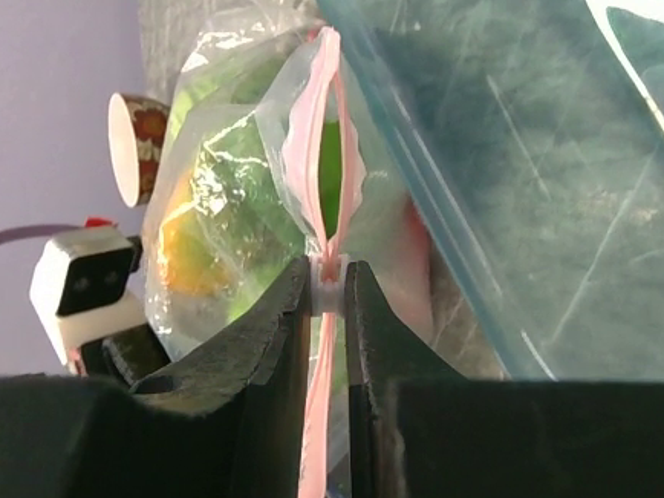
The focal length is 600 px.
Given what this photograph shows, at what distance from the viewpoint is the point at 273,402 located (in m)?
0.074

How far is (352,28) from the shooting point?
34.4cm

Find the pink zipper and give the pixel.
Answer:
[318,141]

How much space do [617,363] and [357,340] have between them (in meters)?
0.185

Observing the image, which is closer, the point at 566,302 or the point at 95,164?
the point at 566,302

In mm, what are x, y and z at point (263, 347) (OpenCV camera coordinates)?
(-10, 15, 92)

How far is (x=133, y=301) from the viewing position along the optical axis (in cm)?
34.9

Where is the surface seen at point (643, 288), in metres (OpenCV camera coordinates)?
(0.116, 0.015, 0.222)

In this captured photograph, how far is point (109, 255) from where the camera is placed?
32.3 cm

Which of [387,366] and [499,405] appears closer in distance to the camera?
[499,405]

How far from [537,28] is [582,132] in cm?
4.7

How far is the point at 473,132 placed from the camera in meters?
0.279

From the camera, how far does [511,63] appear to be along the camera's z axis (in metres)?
0.252

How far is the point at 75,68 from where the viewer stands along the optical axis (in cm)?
70.8

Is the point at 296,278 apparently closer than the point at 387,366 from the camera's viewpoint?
No

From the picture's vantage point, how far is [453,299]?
0.316 metres

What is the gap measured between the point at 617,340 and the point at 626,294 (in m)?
0.020

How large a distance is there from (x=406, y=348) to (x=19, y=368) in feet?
2.674
